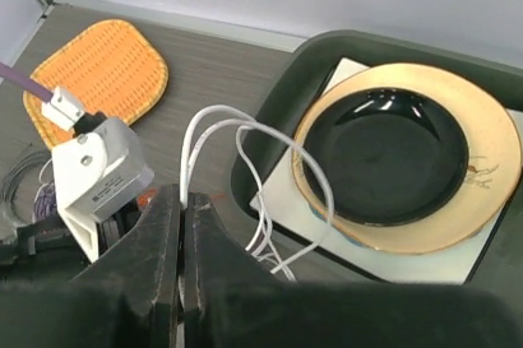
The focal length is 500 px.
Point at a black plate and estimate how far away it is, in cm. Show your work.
Location: (389, 148)
Edge pixels: (330, 183), (457, 122)
Apparent size = sqrt((457 - 330)^2 + (183 - 122)^2) = 141 px
Physical size: about 12.9 cm
Distance = focal length * physical size / apparent size = 500 * 12.9 / 141 = 45.7 cm
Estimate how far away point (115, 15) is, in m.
0.799
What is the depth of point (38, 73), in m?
0.749
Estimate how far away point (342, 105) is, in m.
0.519
